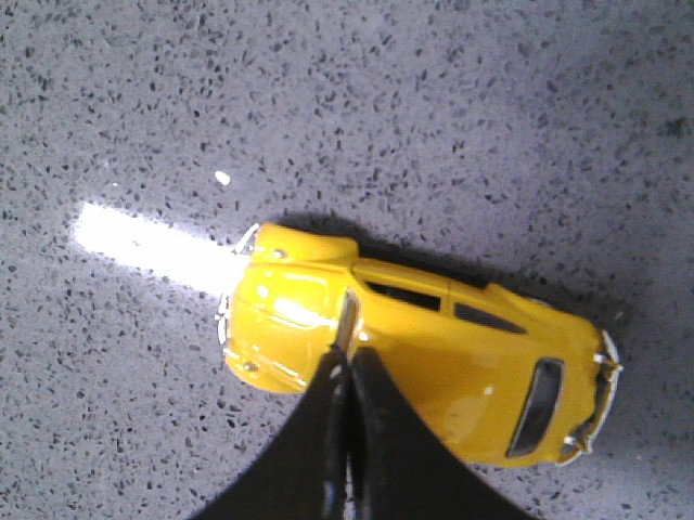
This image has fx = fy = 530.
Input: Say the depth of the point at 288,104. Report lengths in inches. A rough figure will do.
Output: Approximately 7in.
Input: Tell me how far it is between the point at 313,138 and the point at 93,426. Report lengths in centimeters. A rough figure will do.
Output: I'd say 13cm.
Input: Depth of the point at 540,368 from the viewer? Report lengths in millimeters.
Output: It's roughly 131mm from the lens.
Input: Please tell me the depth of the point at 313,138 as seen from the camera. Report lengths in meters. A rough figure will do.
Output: Roughly 0.17m from the viewpoint.
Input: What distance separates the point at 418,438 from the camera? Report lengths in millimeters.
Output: 81mm.
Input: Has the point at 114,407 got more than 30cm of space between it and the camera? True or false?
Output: false
